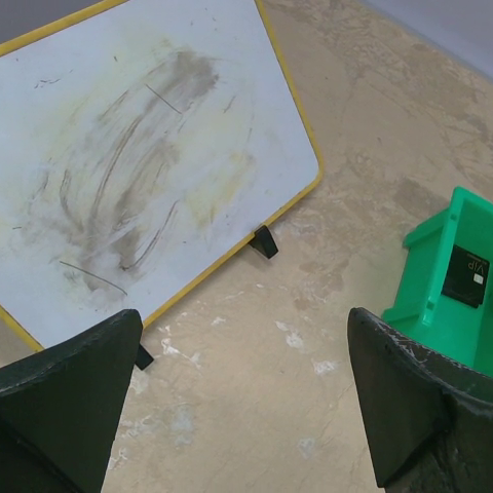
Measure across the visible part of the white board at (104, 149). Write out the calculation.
Physical size ≈ 21.6 cm
Endpoints: (55, 22), (166, 308)
Size in the image = √((166 − 55)² + (308 − 22)²) = 307 px
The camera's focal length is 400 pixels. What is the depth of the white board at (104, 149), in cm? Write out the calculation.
Depth = focal length × physical size ÷ size in the image = 400 × 21.6 ÷ 307 = 28.1 cm
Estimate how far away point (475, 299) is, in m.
0.423
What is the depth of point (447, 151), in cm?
48.6
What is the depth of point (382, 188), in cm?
44.8
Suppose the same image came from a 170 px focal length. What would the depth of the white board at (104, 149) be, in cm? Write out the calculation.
Depth = focal length × physical size ÷ size in the image = 170 × 21.6 ÷ 307 = 12.0 cm
